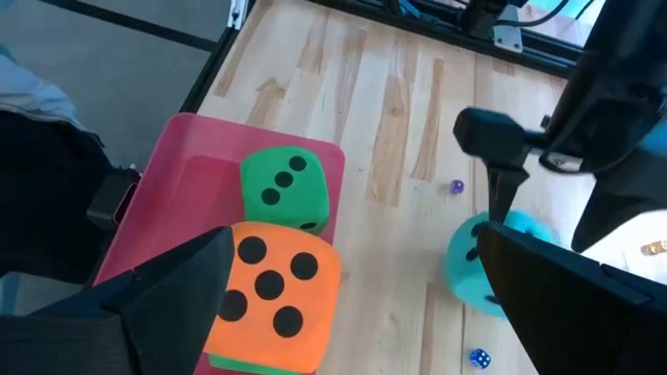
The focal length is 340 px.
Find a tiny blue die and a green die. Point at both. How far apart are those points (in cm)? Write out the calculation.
Tiny blue die: at (480, 358), depth ≈ 34.7 cm
Green die: at (283, 182), depth ≈ 31.4 cm
Difference in the image plane ≈ 26.8 cm
Depth difference = 34.7 − 31.4 = 3.3 cm
Total distance = √(difference in the image plane² + depth difference²) = √(26.8² + 3.3²) = 27.0 cm
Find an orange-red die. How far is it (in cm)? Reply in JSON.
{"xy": [272, 324], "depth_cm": 18.9}
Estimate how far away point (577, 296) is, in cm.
7.0
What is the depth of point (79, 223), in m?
0.497
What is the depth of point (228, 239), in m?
0.103
